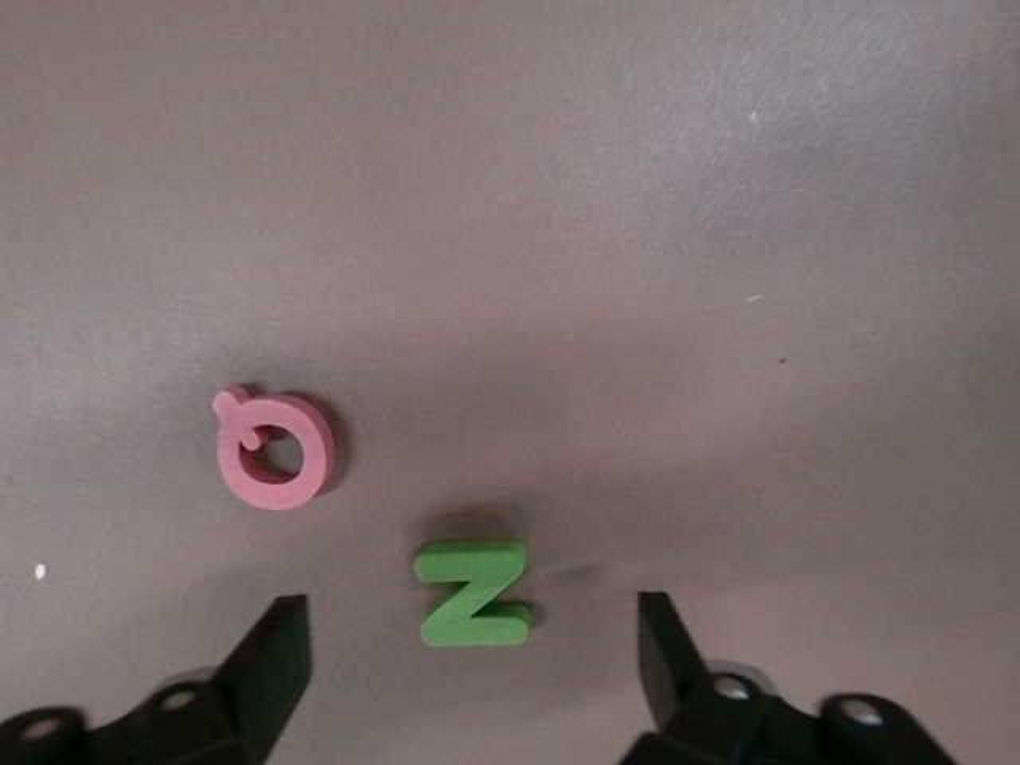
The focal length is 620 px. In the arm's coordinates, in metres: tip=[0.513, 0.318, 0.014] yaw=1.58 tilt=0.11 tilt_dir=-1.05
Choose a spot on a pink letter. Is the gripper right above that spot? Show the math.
Pink letter: at (246, 418)
Going straight down, the gripper lands at: (478, 588)
Error right in the picture ≈ -0.065 m
Error up in the picture ≈ 0.049 m
Picture right, in the arm's axes = (cos(yaw), sin(yaw)) = (cos(1.58), sin(1.58)) = (-0.009, 1.000)
Picture up, in the arm's axes = (-sin(yaw), cos(yaw)) = (-1.000, -0.009)
Move = error right · picture right + error up · picture up = -0.065 · (-0.009, 1.000) + 0.049 · (-1.000, -0.009) = (-0.048, -0.065) m
New position = tip + move = (0.513, 0.318) + (-0.048, -0.065) = (0.465, 0.253) m
Distance to move = √((-0.048)² + (-0.065)²) = 0.081 m
Lined up (within 0.02 m)? 0.081 ≥ 0.02, so no
